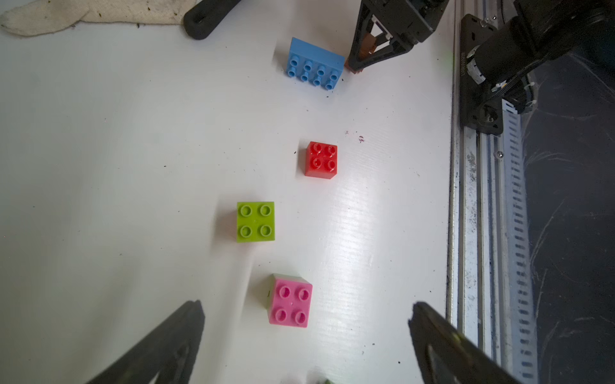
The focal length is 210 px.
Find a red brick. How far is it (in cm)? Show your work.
Pixel: (321, 160)
Edges: (319, 177), (324, 143)
Span in the image = √((324 - 319)² + (177 - 143)²) = 34 px
Actual span ≈ 3.5 cm
Distance from the camera = focal length · actual span / span in the image = 210 · 3.5 / 34 = 21.6 cm
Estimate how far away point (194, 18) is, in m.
0.23
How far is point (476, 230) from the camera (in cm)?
28.3
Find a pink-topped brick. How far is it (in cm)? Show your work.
Pixel: (291, 300)
Edges: (270, 298), (310, 303)
Span in the image = √((310 - 270)² + (303 - 298)²) = 40 px
Actual span ≈ 3.4 cm
Distance from the camera = focal length · actual span / span in the image = 210 · 3.4 / 40 = 17.9 cm
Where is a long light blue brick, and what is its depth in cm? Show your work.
Pixel: (314, 65)
Edges: (288, 55), (340, 75)
Span in the image = √((340 - 288)² + (75 - 55)²) = 56 px
Actual span ≈ 6.2 cm
Distance from the camera = focal length · actual span / span in the image = 210 · 6.2 / 56 = 23.2 cm
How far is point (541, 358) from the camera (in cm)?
26.4
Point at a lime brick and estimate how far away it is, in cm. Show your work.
Pixel: (255, 222)
Edges: (237, 222), (274, 222)
Span in the image = 274 - 237 = 37 px
Actual span ≈ 3.1 cm
Distance from the camera = focal length · actual span / span in the image = 210 · 3.1 / 37 = 17.6 cm
